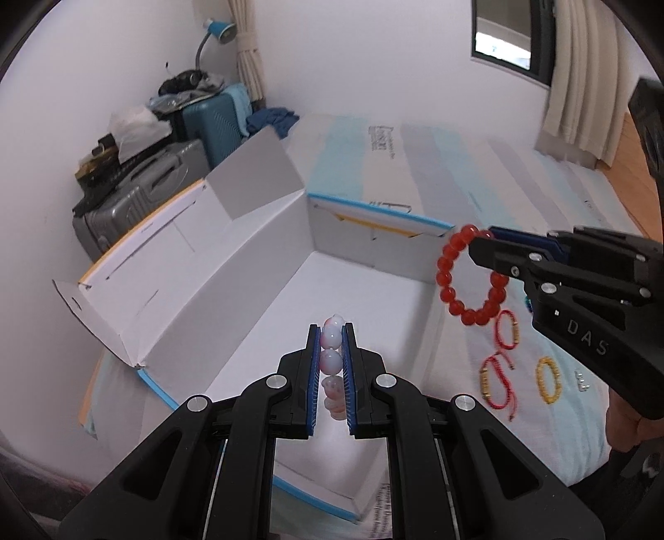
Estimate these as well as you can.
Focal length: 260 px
### Is the point at (416,72) farther from the camera than the point at (379,258)? Format: JSON
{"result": true}

### Tell me how far into the scene the point at (418,318) sits, measured from the camera. Give it in millimeters. Format: JSON
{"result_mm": 346}

### Distance of the point at (164,250) relative to the point at (325,158)? Give it in millimeters. Format: JSON
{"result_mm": 583}

